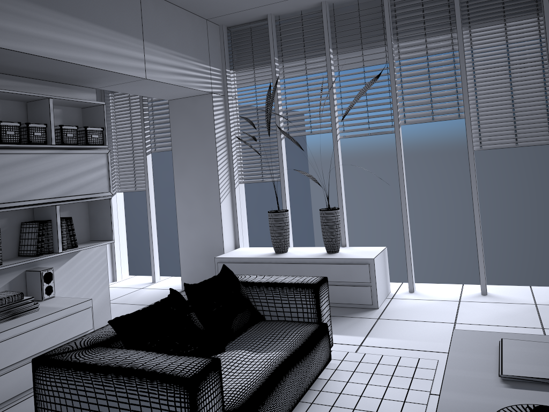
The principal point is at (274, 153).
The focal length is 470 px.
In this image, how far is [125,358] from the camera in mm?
2023

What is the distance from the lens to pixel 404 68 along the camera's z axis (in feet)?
15.8

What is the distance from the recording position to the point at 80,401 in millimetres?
2016

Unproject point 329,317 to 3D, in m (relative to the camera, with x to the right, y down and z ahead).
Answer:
(0.38, 1.12, 3.24)

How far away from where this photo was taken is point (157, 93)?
16.5 ft

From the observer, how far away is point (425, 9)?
491cm

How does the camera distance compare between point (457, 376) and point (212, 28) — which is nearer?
point (457, 376)

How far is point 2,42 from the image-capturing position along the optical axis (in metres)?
3.03

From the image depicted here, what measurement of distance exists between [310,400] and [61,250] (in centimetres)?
222

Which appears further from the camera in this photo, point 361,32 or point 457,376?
point 361,32

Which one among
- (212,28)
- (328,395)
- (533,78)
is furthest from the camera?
(212,28)

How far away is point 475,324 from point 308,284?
4.93 ft

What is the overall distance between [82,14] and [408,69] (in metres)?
3.06

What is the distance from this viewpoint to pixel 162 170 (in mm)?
12111

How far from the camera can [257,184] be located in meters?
15.4

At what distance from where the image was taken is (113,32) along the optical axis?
3949 mm

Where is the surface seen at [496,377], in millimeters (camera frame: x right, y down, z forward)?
(910, 921, 1940)

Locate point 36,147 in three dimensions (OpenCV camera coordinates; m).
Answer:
(-1.79, -0.05, 3.56)

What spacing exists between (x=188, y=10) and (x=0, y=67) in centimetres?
207

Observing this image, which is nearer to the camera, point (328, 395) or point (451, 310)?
point (328, 395)

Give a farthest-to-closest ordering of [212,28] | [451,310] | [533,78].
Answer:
[212,28], [533,78], [451,310]

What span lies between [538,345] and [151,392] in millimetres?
1719

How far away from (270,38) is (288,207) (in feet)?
6.24
